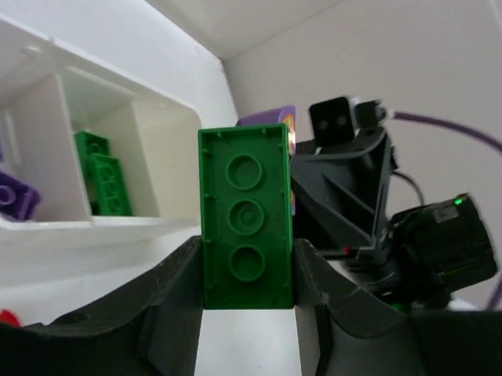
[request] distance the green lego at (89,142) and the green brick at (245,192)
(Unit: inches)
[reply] around 11.6in
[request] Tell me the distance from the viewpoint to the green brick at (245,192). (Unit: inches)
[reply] around 5.6in
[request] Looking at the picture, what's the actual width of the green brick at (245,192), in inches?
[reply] around 1.2in
